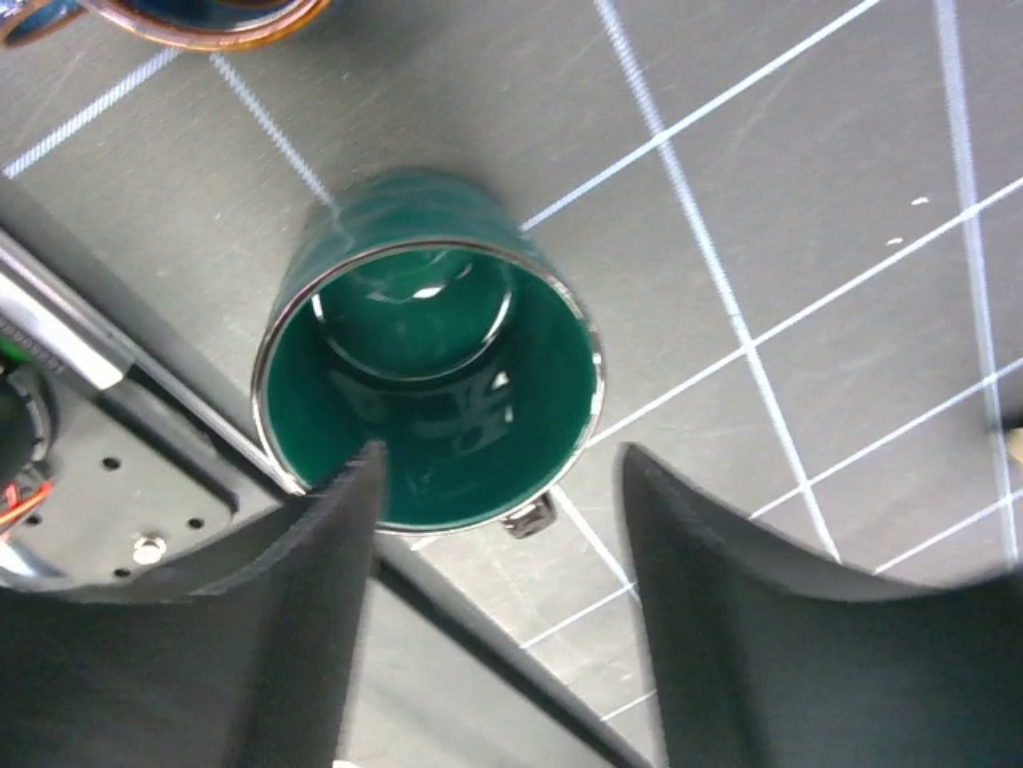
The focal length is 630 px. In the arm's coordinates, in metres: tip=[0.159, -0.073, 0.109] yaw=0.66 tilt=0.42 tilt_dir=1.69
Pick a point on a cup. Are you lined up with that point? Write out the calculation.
Cup: pixel (197, 24)
Where the gripper would land: (441, 306)
Error right in the picture ≈ -0.051 m
Error up in the picture ≈ 0.090 m
Picture right, in the arm's axes = (cos(yaw), sin(yaw)) = (cos(0.66), sin(0.66)) = (0.790, 0.613)
Picture up, in the arm's axes = (-sin(yaw), cos(yaw)) = (-0.613, 0.790)
Move = error right * picture right + error up * picture up = -0.051 * (0.790, 0.613) + 0.090 * (-0.613, 0.790) = (-0.095, 0.040) m
Target = tip + move = (0.159, -0.073) + (-0.095, 0.040) = (0.064, -0.033) m
Distance to move = sqrt((-0.095)^2 + 0.040^2) = 0.103 m
Lined up (within 0.02 m)? 0.103 >= 0.02, so no
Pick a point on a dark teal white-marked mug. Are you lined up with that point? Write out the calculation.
Dark teal white-marked mug: pixel (427, 335)
Where the gripper would land: (441, 306)
Error right in the picture ≈ -0.006 m
Error up in the picture ≈ -0.011 m
Picture right, in the arm's axes = (cos(yaw), sin(yaw)) = (cos(0.66), sin(0.66)) = (0.790, 0.613)
Picture up, in the arm's axes = (-sin(yaw), cos(yaw)) = (-0.613, 0.790)
Move = error right * picture right + error up * picture up = -0.006 * (0.790, 0.613) + (-0.011) * (-0.613, 0.790) = (0.002, -0.012) m
Target = tip + move = (0.159, -0.073) + (0.002, -0.012) = (0.161, -0.085) m
Distance to move = sqrt(0.002^2 + (-0.012)^2) = 0.012 m
Lined up (within 0.02 m)? 0.012 < 0.02, so yes
